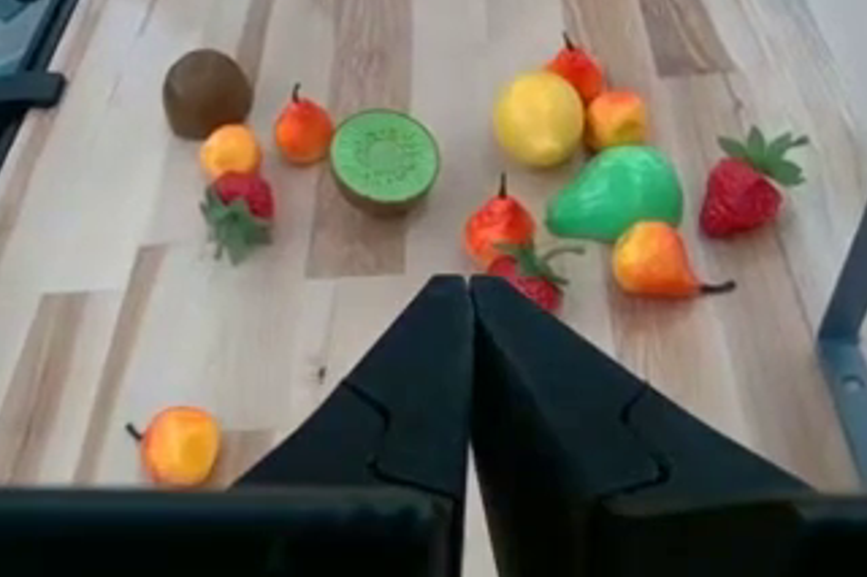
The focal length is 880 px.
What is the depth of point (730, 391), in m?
0.337
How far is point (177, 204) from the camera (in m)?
0.452
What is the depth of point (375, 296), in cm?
39.3
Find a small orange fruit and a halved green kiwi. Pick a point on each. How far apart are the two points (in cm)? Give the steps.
Small orange fruit: pixel (231, 155), depth ≈ 43.5 cm
Halved green kiwi: pixel (380, 144), depth ≈ 41.0 cm
Difference across the image ≈ 7.4 cm
Depth difference = 43.5 - 41.0 = 2.5 cm
Distance = √(difference across the image² + depth difference²) = √(7.4² + 2.5²) = 7.8 cm
